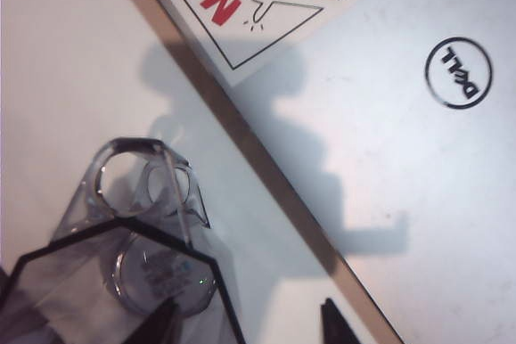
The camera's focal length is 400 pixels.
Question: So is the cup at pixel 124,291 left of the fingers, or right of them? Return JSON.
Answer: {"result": "left"}

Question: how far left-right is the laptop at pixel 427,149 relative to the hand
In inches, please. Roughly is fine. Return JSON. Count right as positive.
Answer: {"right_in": 3}

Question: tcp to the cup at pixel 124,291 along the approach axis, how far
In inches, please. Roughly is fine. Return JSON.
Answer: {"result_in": 3}

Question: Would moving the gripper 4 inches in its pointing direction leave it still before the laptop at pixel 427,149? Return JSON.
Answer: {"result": true}

